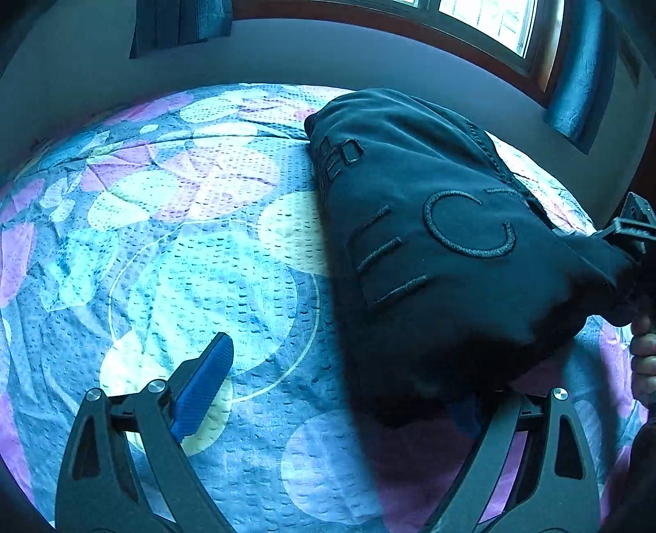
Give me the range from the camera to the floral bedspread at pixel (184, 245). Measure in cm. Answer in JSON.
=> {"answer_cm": 16.5}
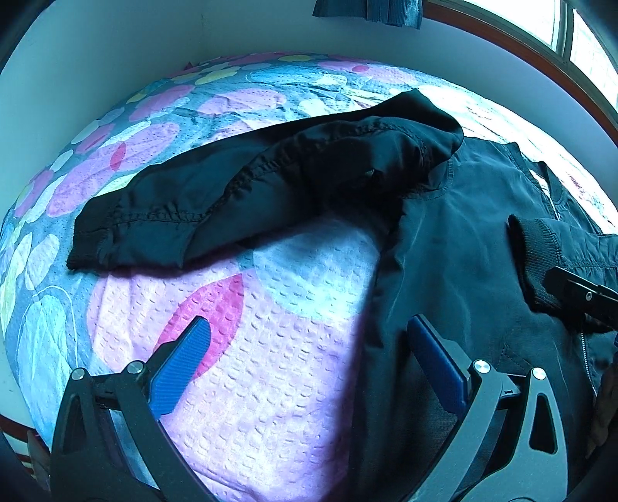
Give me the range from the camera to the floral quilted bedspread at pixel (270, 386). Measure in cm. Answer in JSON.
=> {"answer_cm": 10.4}
